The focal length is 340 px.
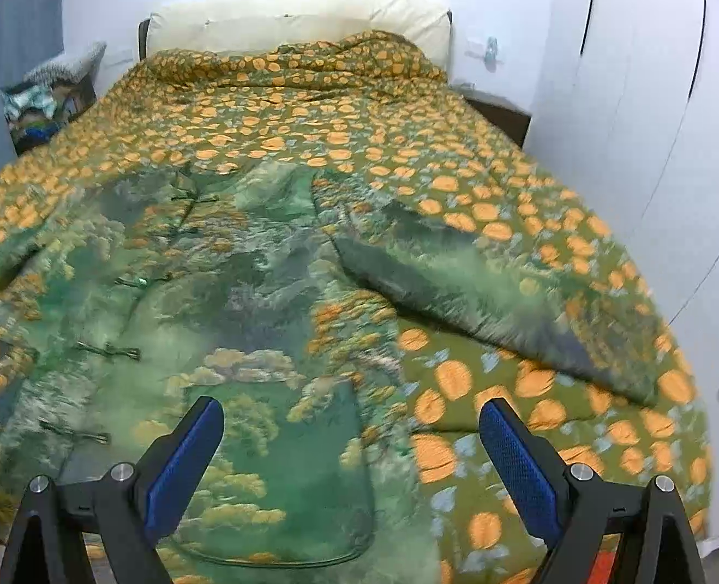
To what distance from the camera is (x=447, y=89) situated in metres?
1.295

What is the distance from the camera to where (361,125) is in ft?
2.682

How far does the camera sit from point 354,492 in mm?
197

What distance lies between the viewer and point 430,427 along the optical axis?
0.273 metres

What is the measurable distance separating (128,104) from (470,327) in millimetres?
1710

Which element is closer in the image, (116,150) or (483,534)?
(483,534)

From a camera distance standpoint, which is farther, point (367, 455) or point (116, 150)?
point (116, 150)

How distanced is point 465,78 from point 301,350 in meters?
2.114

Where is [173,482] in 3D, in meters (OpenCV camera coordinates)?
(-0.048, 0.049, 0.067)

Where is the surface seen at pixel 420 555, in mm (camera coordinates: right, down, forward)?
(40, 165, 162)

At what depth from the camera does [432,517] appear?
0.186 metres

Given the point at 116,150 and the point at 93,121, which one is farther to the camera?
the point at 93,121

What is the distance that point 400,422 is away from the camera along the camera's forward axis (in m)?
0.239

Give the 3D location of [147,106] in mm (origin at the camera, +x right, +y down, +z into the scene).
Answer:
(-879, -798, 1047)

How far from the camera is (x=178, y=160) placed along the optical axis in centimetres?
61.0

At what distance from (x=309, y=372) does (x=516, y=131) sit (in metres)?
1.885

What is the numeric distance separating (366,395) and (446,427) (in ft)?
0.269

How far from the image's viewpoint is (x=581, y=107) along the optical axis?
1.332 m

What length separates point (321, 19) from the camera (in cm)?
129.7

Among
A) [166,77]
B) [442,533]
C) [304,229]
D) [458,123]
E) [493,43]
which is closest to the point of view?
[442,533]

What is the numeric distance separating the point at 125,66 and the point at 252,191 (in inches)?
84.61

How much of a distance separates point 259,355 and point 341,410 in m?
0.086

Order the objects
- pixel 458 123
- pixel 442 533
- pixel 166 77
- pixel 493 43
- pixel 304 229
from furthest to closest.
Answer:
pixel 493 43 → pixel 166 77 → pixel 458 123 → pixel 304 229 → pixel 442 533
